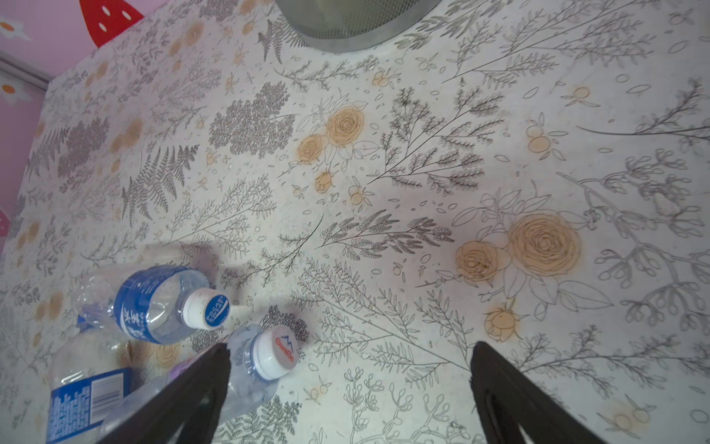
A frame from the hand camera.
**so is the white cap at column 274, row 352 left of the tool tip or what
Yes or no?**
yes

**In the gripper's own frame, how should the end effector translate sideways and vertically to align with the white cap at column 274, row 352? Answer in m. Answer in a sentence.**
Move the gripper 0.055 meters to the left and 0.070 meters down.

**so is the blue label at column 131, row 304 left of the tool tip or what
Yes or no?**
yes

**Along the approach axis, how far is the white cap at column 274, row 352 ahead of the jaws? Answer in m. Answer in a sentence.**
Measured along the approach axis, the fingertips are short of the white cap at column 274, row 352 by 0.055 meters.

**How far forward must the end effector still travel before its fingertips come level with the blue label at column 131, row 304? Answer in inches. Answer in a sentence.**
Looking down the gripper's axis, the fingertips are behind the blue label at column 131, row 304 by 3.6 inches.

